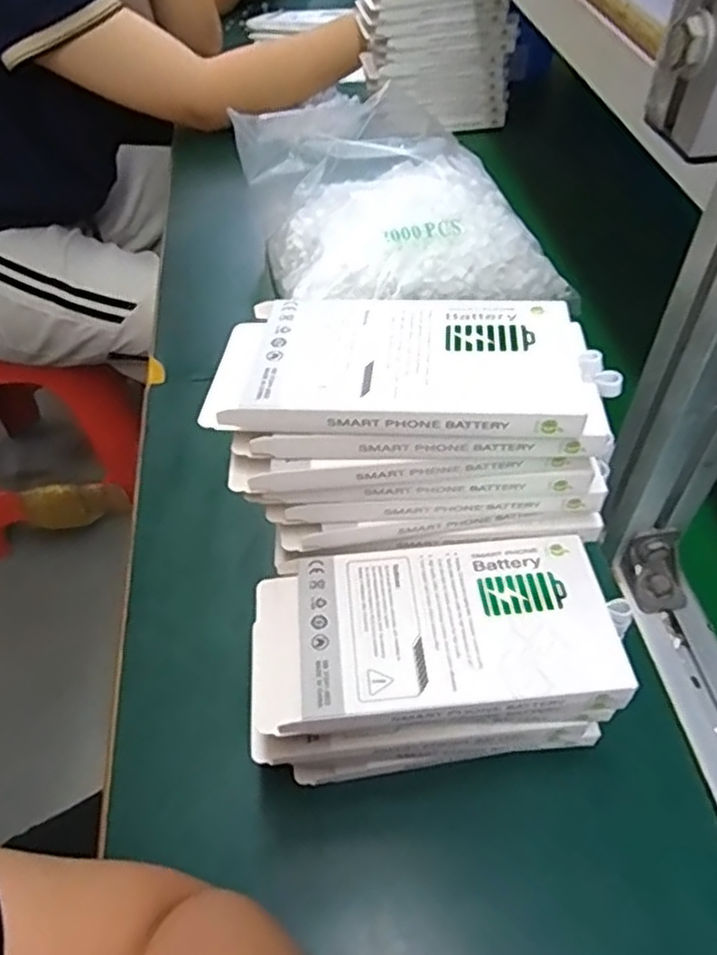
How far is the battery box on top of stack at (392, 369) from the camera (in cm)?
28.6
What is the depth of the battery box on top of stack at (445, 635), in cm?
29.5
